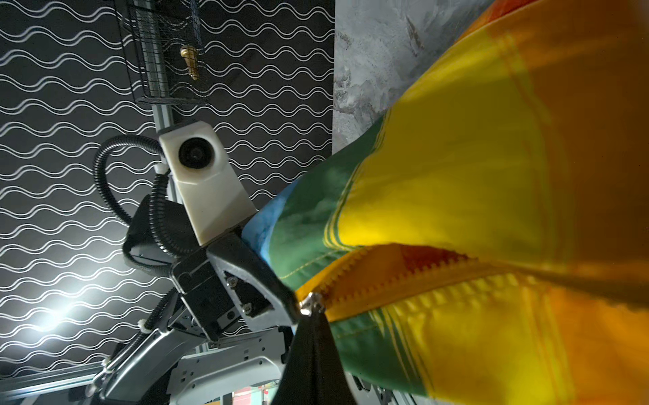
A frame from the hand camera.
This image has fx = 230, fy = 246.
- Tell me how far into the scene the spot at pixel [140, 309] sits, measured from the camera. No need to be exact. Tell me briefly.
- That's 618 mm.
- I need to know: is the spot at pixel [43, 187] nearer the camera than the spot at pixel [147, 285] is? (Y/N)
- Y
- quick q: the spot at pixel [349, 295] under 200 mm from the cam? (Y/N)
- Y
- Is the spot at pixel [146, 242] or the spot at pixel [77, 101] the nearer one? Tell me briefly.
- Going with the spot at pixel [146, 242].
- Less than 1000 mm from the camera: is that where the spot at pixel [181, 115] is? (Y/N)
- Y
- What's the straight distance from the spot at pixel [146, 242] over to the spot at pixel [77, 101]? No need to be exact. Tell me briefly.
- Roughly 491 mm.
